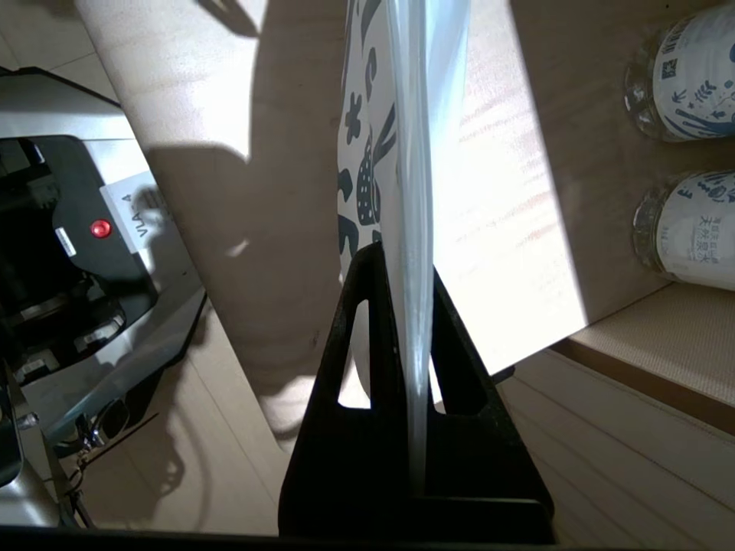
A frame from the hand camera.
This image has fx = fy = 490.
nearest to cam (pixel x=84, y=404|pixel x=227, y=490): pixel x=84, y=404
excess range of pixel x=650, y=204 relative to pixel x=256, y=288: 5 cm
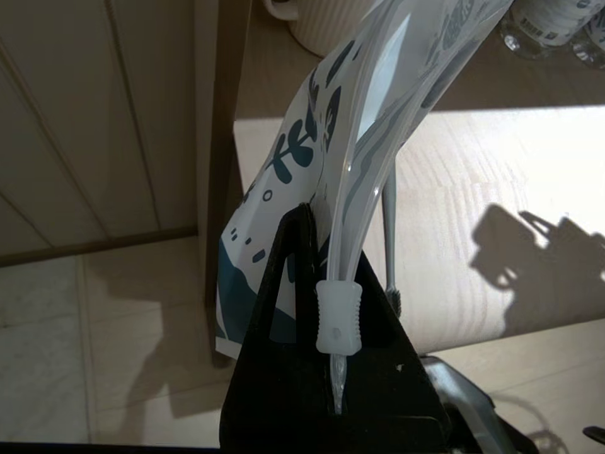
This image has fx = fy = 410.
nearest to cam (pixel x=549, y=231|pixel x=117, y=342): pixel x=549, y=231
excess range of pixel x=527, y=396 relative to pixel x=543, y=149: 74 cm
